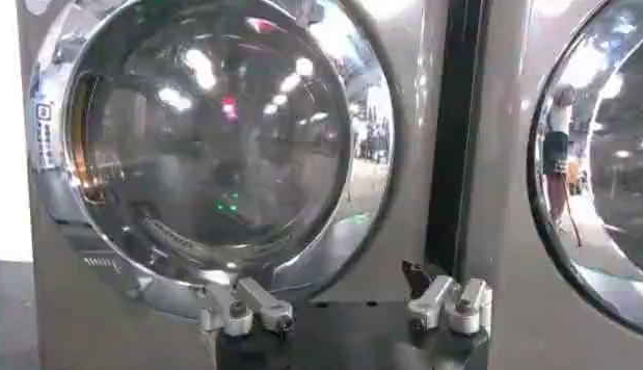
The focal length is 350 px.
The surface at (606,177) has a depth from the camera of 0.548 meters.
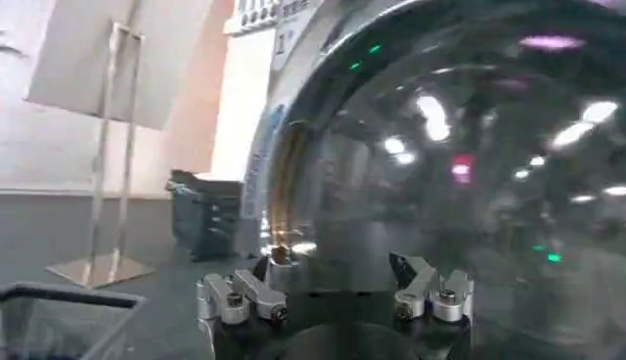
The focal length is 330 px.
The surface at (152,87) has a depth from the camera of 1.344 meters.
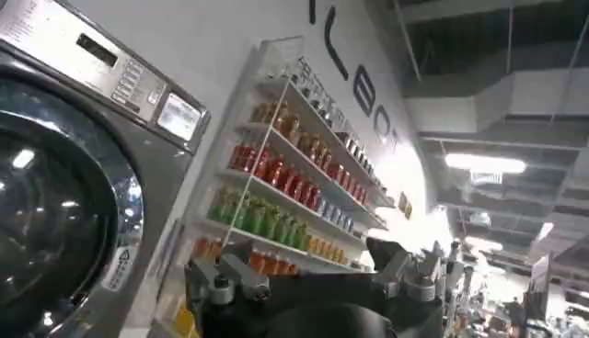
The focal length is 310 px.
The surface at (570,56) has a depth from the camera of 3.870 meters.
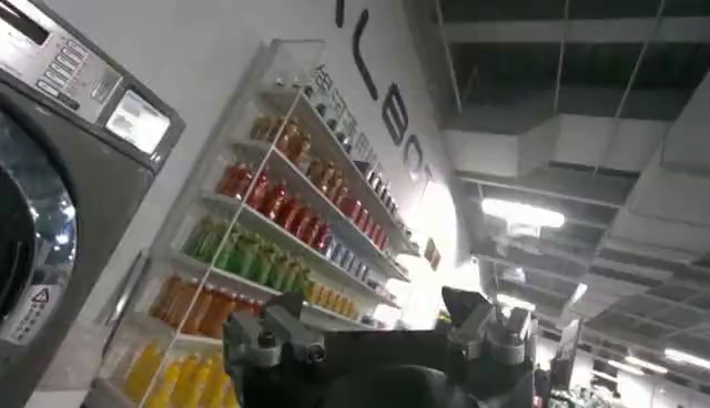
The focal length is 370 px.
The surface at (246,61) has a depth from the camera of 2.020 meters.
